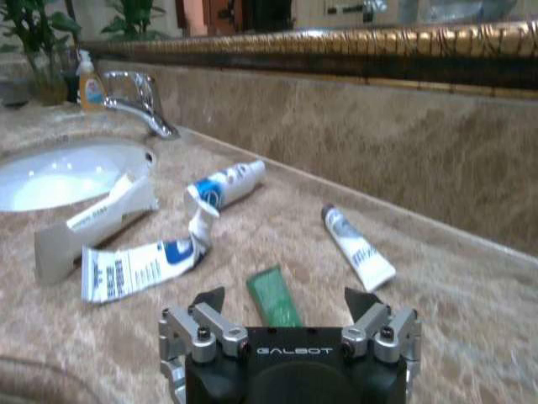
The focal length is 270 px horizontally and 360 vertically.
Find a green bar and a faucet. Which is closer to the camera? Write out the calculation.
Green bar: at (273, 296), depth: about 24.4 cm
Faucet: at (139, 105), depth: about 68.8 cm
Comparison: 24.4 < 68.8
Closer: green bar
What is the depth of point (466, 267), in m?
0.293
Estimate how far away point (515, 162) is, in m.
0.290
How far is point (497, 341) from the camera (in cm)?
22.2
